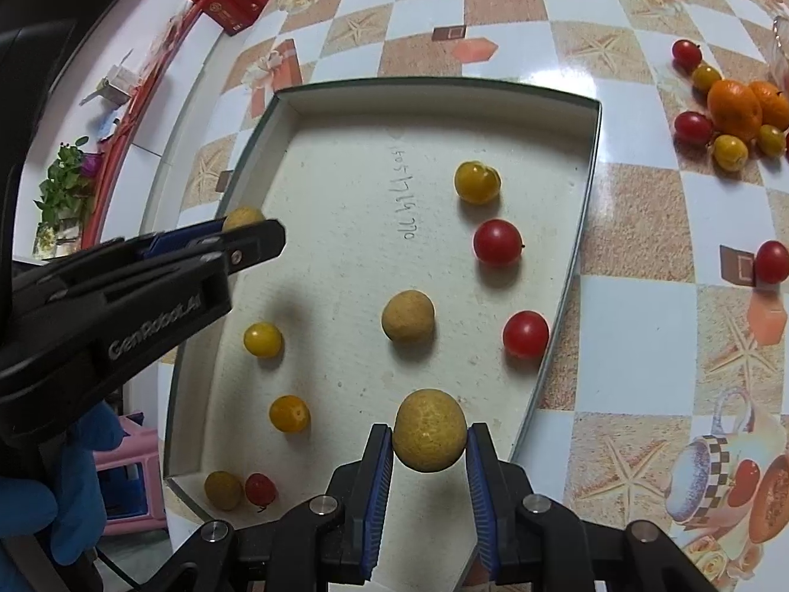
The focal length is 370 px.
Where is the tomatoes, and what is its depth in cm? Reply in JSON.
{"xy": [496, 241], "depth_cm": 15.5}
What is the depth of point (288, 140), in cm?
22.3
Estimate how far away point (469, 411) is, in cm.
17.5
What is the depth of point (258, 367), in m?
0.215
